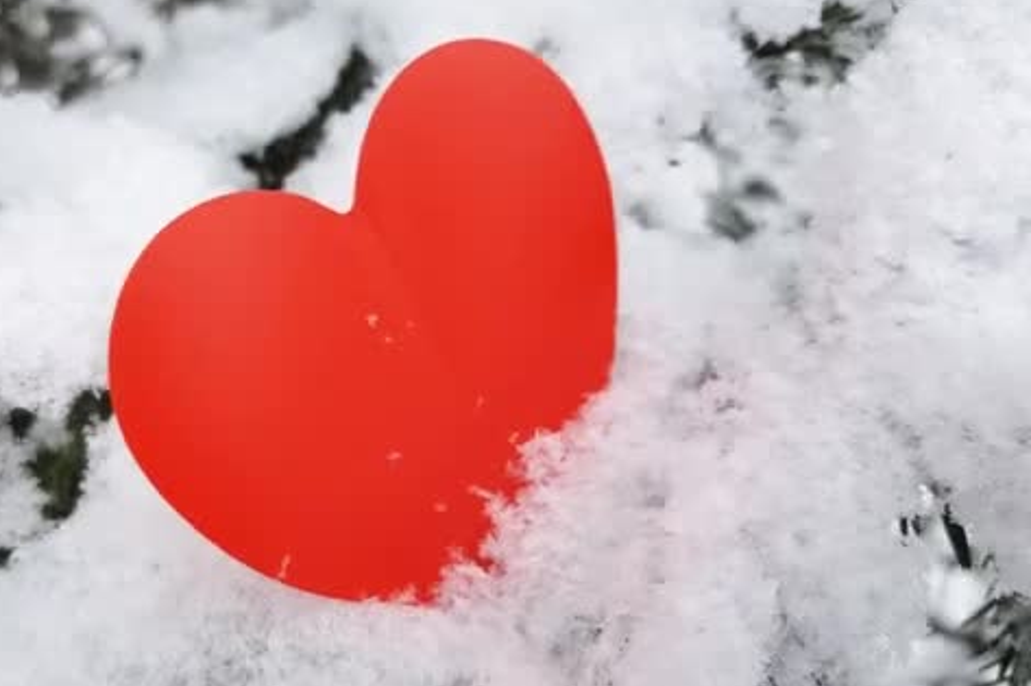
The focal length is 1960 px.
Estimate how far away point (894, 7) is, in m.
0.324
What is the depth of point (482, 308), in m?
0.261
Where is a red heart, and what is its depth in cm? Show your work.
Pixel: (378, 334)
Opposite edges: (195, 525), (578, 107)
Span in the image = sqrt((578 - 195)^2 + (525 - 107)^2) = 567 px
Physical span ≈ 7.5 cm
Depth = focal length * physical span / span in the image = 1960 * 7.5 / 567 = 25.9 cm
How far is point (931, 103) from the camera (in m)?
0.306
